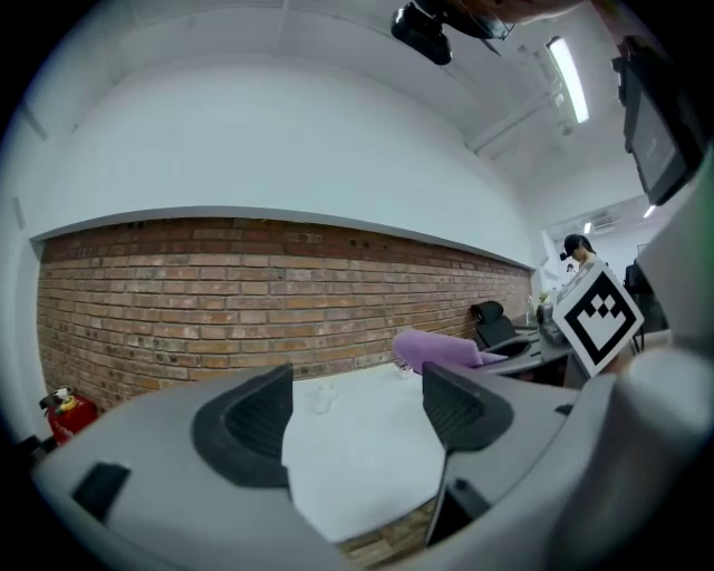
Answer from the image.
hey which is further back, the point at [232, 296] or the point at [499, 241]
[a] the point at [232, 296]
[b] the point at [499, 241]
b
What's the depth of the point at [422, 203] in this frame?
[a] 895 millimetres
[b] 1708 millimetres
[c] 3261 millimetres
a
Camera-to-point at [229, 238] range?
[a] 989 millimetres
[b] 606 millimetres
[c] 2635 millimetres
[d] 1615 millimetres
b
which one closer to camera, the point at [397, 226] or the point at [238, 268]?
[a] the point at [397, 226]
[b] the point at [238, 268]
b
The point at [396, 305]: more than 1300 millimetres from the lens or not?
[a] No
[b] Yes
a
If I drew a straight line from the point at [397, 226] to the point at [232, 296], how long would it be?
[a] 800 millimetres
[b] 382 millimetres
a
